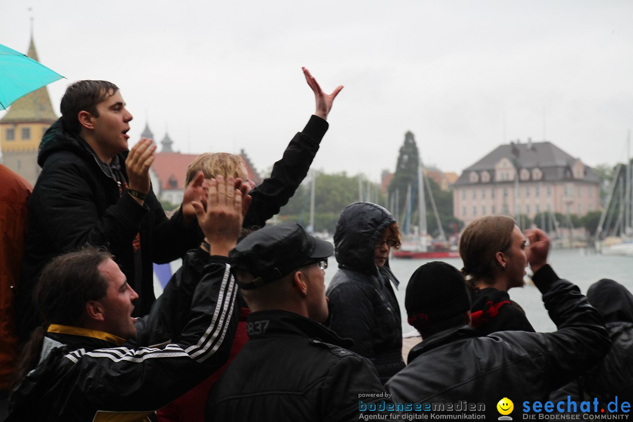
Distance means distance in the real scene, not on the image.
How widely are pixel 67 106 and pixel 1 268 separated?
81 centimetres

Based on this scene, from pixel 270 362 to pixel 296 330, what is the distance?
133mm

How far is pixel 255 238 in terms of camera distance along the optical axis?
245 centimetres

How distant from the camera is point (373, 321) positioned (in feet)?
12.8

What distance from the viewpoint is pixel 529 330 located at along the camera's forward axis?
3.30 metres

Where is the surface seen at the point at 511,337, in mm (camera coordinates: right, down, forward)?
(732, 475, 2838)

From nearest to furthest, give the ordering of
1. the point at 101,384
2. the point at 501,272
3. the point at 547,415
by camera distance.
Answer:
the point at 101,384 < the point at 547,415 < the point at 501,272

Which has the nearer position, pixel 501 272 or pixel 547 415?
pixel 547 415

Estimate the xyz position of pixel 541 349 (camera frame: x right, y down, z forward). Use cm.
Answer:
(84, 52, 282)

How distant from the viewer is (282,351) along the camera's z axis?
2.35 metres

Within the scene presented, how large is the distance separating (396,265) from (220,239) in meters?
62.2

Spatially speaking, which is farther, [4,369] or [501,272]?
[501,272]

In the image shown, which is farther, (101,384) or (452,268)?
(452,268)

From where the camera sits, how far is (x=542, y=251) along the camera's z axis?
10.8ft

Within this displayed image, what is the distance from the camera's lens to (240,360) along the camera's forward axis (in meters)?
2.41

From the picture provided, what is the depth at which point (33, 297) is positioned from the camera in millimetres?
2736

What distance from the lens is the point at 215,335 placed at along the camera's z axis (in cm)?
249

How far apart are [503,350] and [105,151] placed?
1.96 m

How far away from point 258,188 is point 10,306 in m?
1.24

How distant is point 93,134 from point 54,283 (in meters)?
0.99

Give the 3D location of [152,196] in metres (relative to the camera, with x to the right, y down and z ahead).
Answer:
(-0.79, -0.07, 3.66)

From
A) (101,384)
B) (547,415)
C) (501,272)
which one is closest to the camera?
(101,384)

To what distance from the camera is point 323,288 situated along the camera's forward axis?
98.0 inches
